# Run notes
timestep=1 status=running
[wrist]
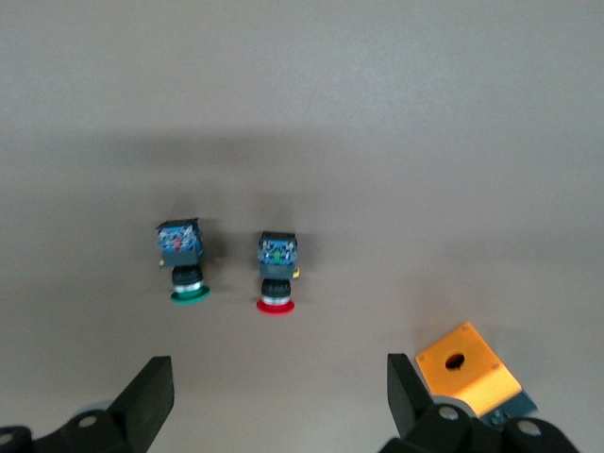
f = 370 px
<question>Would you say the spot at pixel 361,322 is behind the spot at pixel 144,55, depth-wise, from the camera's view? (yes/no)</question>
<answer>yes</answer>
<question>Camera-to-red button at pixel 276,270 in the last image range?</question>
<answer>Somewhere near 344 mm.</answer>
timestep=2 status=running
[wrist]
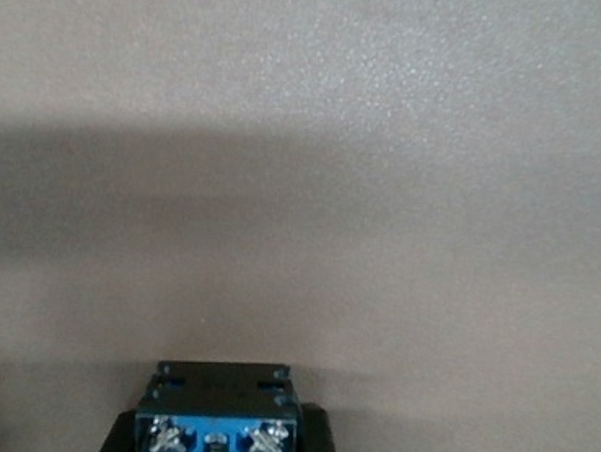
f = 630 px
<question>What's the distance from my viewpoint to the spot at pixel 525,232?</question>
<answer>It's 155 mm away.</answer>
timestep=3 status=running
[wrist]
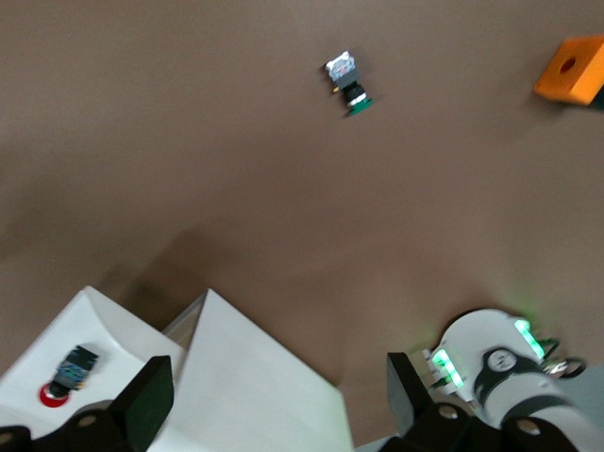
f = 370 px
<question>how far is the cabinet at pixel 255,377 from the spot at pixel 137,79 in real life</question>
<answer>Just about 460 mm.</answer>
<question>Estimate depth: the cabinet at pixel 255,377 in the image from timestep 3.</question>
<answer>About 553 mm.</answer>
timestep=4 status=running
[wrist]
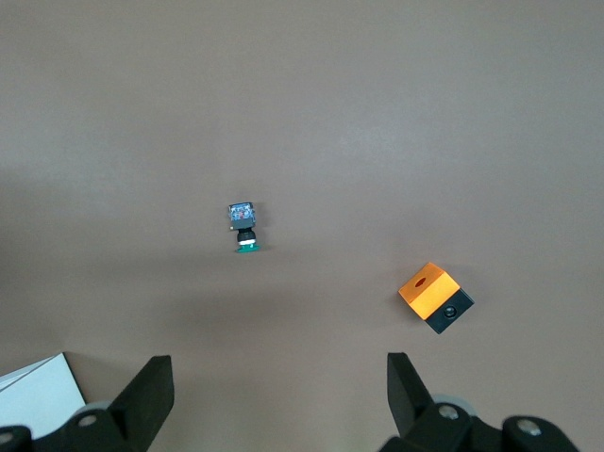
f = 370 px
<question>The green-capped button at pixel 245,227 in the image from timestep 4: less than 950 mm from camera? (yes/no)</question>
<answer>yes</answer>
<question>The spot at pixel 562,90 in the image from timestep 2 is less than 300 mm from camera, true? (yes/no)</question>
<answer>yes</answer>
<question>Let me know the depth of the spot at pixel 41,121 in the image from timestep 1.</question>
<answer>I'd say 326 mm.</answer>
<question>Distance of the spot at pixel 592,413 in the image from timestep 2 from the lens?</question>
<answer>Estimated at 165 mm.</answer>
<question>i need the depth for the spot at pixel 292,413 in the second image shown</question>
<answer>Maybe 134 mm.</answer>
